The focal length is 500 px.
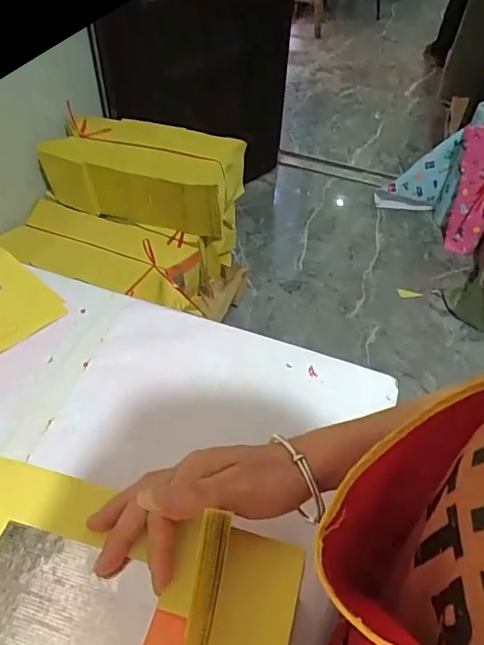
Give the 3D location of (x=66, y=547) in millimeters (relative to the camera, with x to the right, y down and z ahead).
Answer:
(-105, 135, 299)

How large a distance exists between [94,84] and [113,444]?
1.45m

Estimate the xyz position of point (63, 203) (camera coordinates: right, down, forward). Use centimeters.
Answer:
(-50.2, -33.4, 139.9)

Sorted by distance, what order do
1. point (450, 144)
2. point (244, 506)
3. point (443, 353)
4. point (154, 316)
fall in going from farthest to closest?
1. point (450, 144)
2. point (443, 353)
3. point (154, 316)
4. point (244, 506)

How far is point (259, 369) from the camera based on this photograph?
0.51 metres

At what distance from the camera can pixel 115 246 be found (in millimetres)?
1288

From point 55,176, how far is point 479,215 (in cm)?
154.6

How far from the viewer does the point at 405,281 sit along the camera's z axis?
6.186ft

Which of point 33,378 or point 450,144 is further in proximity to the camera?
point 450,144

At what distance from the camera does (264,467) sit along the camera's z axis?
291 millimetres

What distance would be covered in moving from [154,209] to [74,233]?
0.22m

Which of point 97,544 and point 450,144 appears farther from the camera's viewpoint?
point 450,144

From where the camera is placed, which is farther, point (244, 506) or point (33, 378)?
point (33, 378)

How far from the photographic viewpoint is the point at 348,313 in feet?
5.75

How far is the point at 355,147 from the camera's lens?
262.0 centimetres

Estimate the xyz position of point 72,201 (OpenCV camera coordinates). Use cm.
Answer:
(-47.2, -33.7, 138.8)

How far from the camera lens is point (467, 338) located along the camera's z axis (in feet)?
5.76

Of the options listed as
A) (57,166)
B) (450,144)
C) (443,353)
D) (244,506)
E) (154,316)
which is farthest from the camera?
(450,144)

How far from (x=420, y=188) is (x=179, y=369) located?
6.329ft

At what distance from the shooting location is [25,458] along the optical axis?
44.5cm

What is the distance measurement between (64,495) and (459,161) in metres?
1.98

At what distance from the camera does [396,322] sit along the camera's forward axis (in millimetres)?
1757
